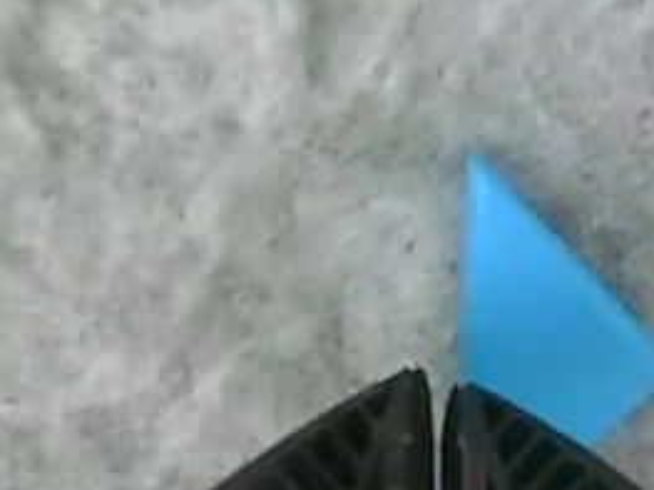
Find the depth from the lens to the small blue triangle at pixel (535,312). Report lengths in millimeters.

122 mm

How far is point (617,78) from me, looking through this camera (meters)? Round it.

0.12 m

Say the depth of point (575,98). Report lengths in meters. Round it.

0.12 m

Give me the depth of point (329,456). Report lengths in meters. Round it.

0.11 m

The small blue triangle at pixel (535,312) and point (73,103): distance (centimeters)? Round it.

6 cm

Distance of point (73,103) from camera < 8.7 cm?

no

